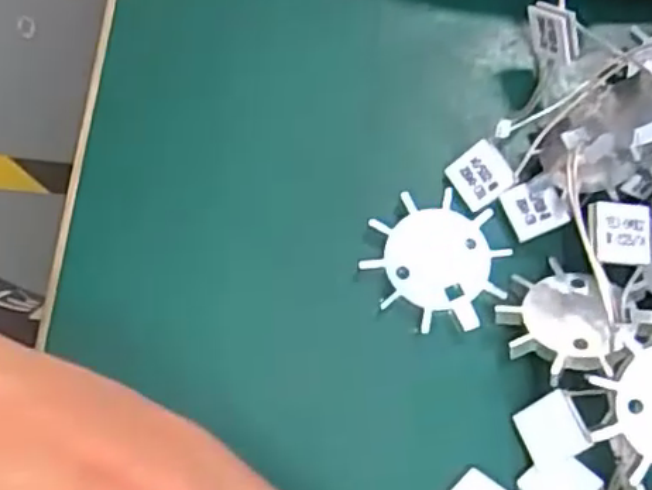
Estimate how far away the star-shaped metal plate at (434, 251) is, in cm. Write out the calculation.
Edges: (358, 263), (493, 262)
Physical size ~ 3.8 cm
Apparent size = sqrt((493 - 358)**2 + (263 - 262)**2) = 135 px
Focal length ~ 830 px
Depth = focal length * physical size / apparent size = 830 * 3.8 / 135 = 23.4 cm
